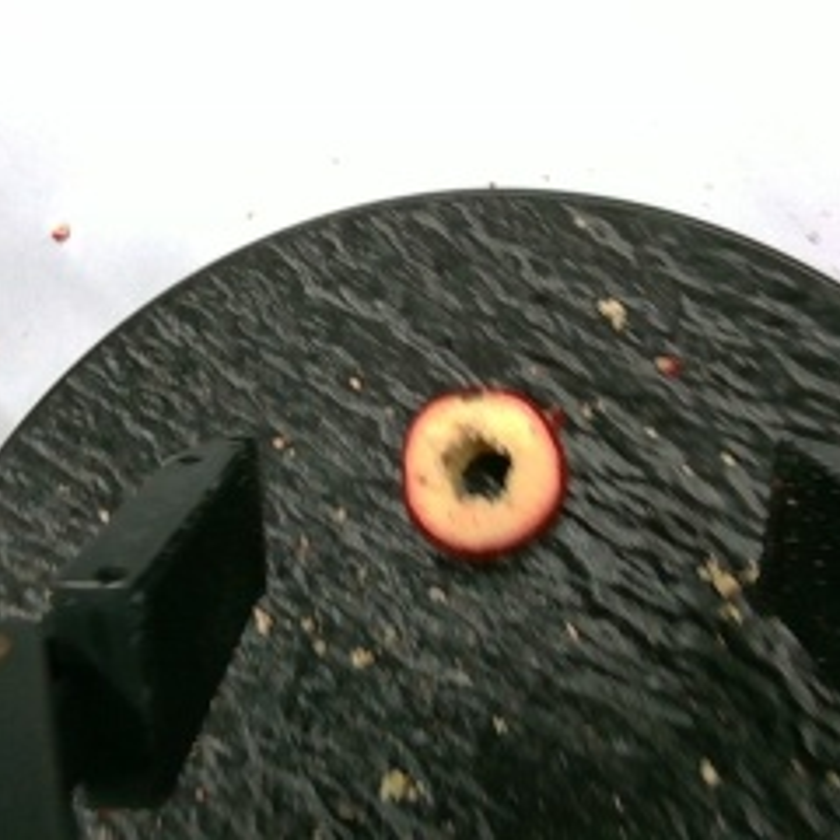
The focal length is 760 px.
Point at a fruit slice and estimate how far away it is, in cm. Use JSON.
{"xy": [481, 453], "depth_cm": 12.9}
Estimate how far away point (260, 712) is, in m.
0.138
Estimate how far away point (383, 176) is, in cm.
17.6
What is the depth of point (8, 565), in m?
0.142
